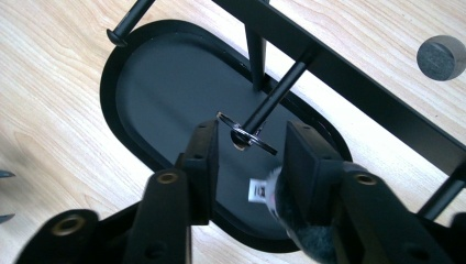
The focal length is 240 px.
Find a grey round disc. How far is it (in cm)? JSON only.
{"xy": [442, 58], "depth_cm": 25.7}
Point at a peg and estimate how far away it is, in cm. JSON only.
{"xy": [278, 96], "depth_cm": 9.1}
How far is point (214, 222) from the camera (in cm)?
27.1
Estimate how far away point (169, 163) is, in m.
0.280
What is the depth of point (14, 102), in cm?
30.7
